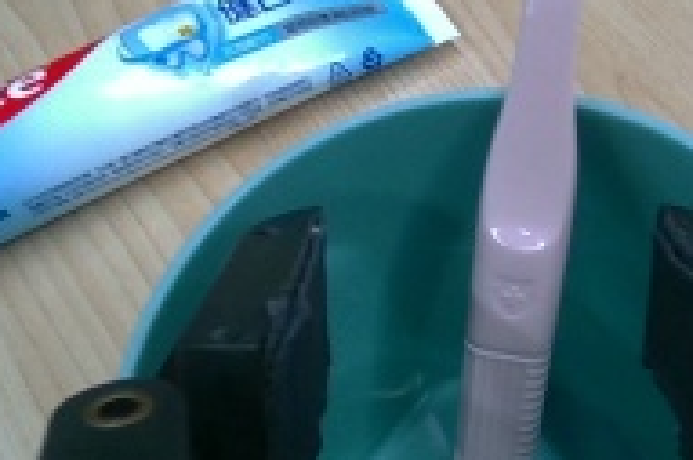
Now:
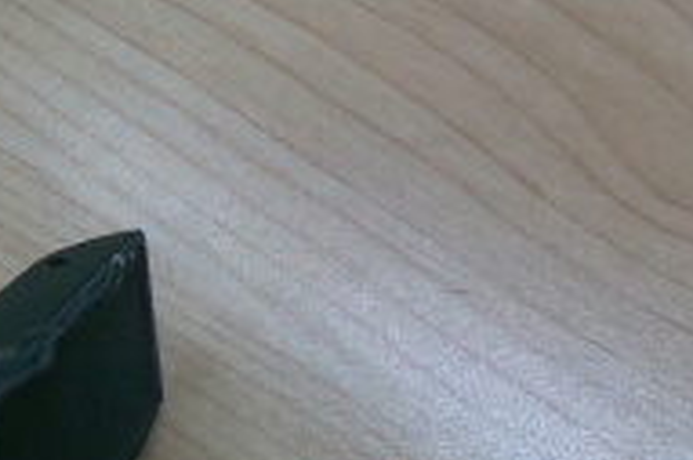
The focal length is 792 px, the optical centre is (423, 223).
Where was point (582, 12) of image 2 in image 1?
out of view
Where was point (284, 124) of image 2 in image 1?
out of view
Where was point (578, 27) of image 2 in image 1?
out of view
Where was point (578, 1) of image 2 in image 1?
out of view
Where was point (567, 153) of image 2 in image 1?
out of view
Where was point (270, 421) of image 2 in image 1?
out of view
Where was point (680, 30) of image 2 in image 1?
out of view
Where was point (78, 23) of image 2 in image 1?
out of view
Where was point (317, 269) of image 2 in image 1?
out of view
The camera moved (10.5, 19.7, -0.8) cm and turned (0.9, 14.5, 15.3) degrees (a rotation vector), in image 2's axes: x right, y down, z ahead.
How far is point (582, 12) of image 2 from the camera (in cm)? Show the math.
Match in image 1: out of view, so can't triangulate
Depth ~ 13.1 cm
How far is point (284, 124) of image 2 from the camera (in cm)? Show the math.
Match in image 1: out of view, so can't triangulate
Depth ~ 12.1 cm
